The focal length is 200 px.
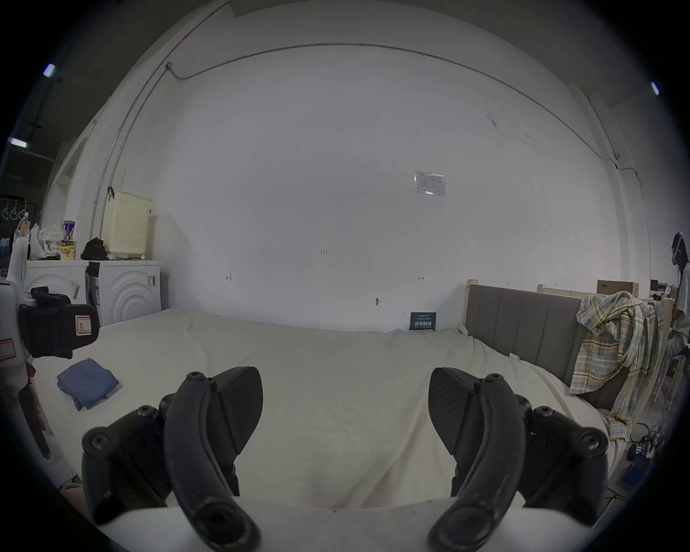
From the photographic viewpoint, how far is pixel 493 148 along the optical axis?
118.1cm

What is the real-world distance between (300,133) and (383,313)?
1.359m

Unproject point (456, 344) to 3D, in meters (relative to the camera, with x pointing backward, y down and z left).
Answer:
(-0.871, 0.334, -0.546)

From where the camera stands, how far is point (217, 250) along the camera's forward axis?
1.233 metres

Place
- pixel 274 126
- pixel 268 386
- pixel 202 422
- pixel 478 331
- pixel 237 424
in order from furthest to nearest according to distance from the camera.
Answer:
1. pixel 274 126
2. pixel 478 331
3. pixel 268 386
4. pixel 237 424
5. pixel 202 422

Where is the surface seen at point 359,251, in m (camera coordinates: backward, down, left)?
(-1.220, -0.150, -0.087)

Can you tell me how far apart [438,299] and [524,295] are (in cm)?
60.5

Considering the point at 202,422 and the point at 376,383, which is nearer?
the point at 202,422

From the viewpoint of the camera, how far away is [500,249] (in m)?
1.203

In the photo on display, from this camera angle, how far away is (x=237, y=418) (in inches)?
2.78

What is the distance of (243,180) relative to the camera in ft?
3.993

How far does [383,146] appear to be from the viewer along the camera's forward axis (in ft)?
3.929

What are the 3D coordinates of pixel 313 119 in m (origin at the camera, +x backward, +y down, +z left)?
(-1.196, -1.140, 0.232)

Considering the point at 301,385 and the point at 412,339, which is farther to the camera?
the point at 412,339

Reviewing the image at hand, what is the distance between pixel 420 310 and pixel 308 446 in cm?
107.0

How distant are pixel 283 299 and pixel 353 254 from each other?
0.516 metres

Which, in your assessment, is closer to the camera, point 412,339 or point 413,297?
point 412,339

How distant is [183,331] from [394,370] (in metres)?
0.965

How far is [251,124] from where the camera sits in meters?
1.201

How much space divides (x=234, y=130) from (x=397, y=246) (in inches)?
61.26

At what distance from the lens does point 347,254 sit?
122.1cm

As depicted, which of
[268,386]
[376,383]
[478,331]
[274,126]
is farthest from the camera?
[274,126]

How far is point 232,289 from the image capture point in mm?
1235
